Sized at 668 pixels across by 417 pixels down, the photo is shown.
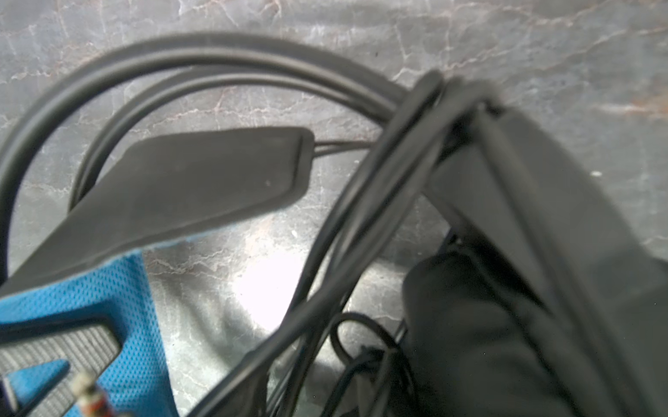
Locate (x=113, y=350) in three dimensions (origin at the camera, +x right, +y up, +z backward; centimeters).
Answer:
(-8.1, -4.9, -10.1)

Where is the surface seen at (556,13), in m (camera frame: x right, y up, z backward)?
(0.077, 0.064, -0.105)

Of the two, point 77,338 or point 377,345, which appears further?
point 377,345

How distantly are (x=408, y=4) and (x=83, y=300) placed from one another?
0.16 m

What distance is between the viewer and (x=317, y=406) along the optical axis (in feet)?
0.50

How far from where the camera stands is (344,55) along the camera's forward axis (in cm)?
11.8

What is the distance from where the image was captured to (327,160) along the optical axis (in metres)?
0.13

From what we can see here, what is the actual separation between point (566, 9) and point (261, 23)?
0.11 m

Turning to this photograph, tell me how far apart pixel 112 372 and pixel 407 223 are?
0.13 meters

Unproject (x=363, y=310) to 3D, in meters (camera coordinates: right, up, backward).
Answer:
(0.013, -0.044, -0.138)

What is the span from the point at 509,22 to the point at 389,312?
0.387 ft

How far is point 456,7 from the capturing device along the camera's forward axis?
0.358 feet

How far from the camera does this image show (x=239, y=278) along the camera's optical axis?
0.480 ft

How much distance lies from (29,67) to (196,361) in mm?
180

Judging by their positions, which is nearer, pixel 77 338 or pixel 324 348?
pixel 77 338

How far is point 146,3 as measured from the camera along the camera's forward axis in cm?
12.8

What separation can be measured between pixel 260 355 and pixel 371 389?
3.4 centimetres

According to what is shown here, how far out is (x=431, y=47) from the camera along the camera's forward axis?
0.11m

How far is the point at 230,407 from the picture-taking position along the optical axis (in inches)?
2.66

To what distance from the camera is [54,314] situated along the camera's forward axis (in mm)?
92

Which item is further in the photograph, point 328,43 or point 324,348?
point 324,348
